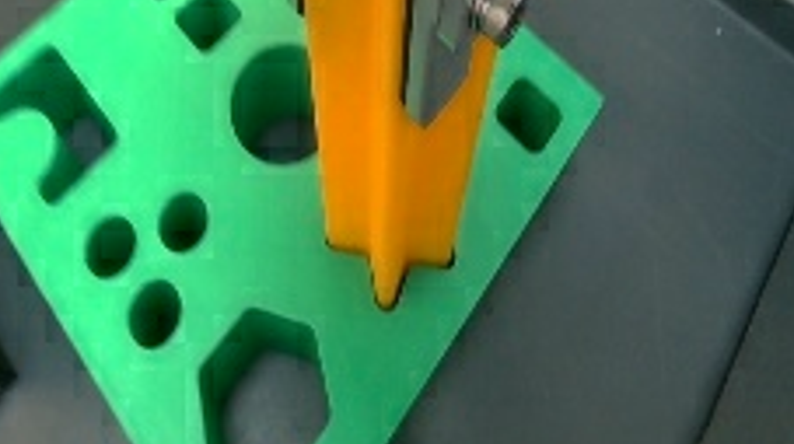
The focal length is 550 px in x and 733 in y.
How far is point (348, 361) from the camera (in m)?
0.22
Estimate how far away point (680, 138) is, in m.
0.32
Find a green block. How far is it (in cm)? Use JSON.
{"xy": [120, 145], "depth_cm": 25.5}
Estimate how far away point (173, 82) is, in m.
0.27
